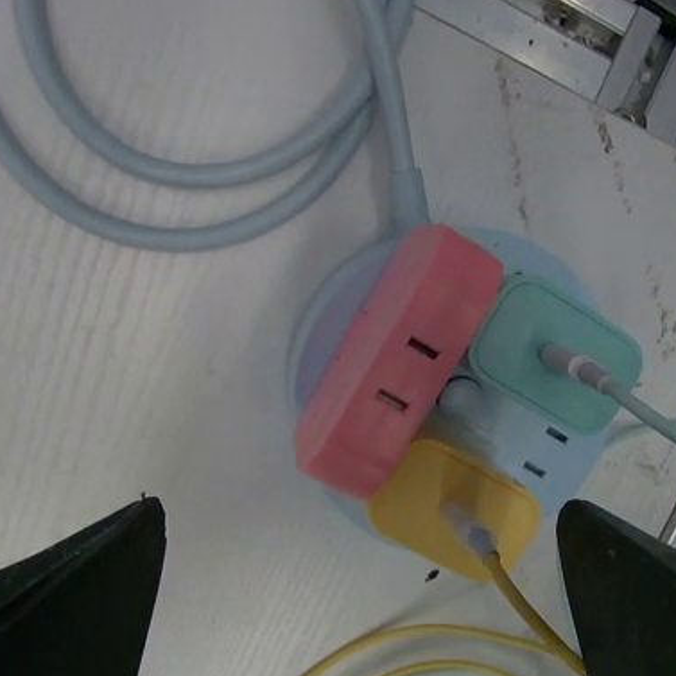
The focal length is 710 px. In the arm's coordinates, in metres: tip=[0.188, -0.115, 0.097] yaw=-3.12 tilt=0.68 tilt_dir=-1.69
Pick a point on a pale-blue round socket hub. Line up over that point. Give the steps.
Pale-blue round socket hub: at (529, 445)
Going straight down, the gripper lands at: (355, 502)
Gap right in the picture ~ 0.061 m
Gap up in the picture ~ -0.001 m
Picture right, in the arm's axes = (cos(yaw), sin(yaw)) = (cos(-3.12), sin(-3.12)) = (-1.000, -0.022)
Picture up, in the arm's axes = (-sin(yaw), cos(yaw)) = (0.022, -1.000)
Move = gap right * picture right + gap up * picture up = 0.061 * (-1.000, -0.022) + (-0.001) * (0.022, -1.000) = (-0.061, 0.000) m
Goal = tip + move = (0.188, -0.115) + (-0.061, 0.000) = (0.127, -0.115) m
Length of the move = sqrt((-0.061)**2 + 0.000**2) = 0.061 m
Already lined up (within 0.02 m)? 0.061 >= 0.02, so no
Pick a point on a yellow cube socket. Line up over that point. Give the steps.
Yellow cube socket: at (434, 476)
Going straight down, the gripper lands at: (355, 502)
Gap right in the picture ~ 0.021 m
Gap up in the picture ~ 0.002 m
Picture right, in the arm's axes = (cos(yaw), sin(yaw)) = (cos(-3.12), sin(-3.12)) = (-1.000, -0.022)
Picture up, in the arm's axes = (-sin(yaw), cos(yaw)) = (0.022, -1.000)
Move = gap right * picture right + gap up * picture up = 0.021 * (-1.000, -0.022) + 0.002 * (0.022, -1.000) = (-0.021, -0.002) m
Goal = tip + move = (0.188, -0.115) + (-0.021, -0.002) = (0.167, -0.117) m
Length of the move = sqrt((-0.021)**2 + (-0.002)**2) = 0.021 m
Already lined up (within 0.02 m)? 0.021 >= 0.02, so no
